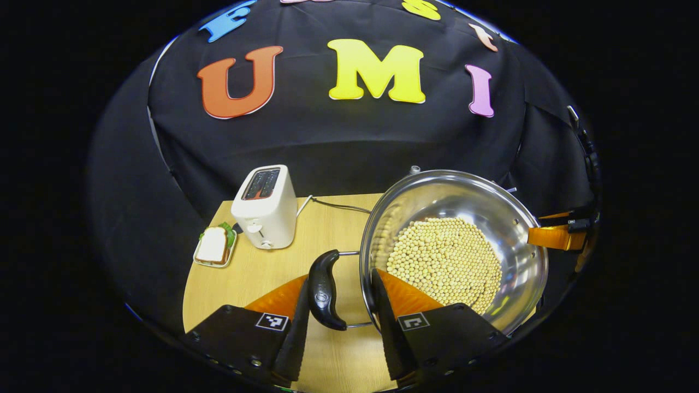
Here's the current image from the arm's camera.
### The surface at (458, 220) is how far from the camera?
Around 22.2cm.

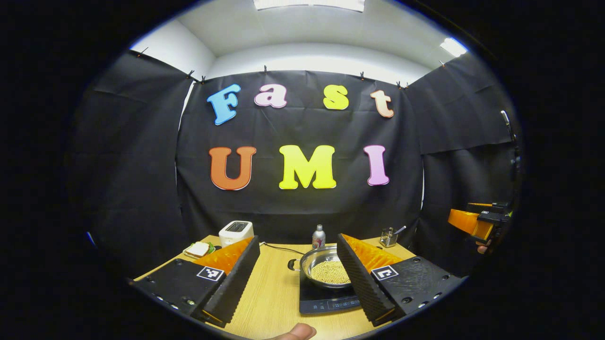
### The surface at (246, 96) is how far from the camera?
Around 84.2cm.

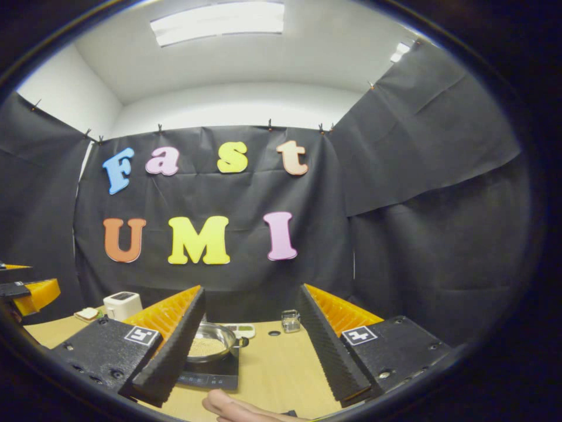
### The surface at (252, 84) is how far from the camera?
Around 207.6cm.

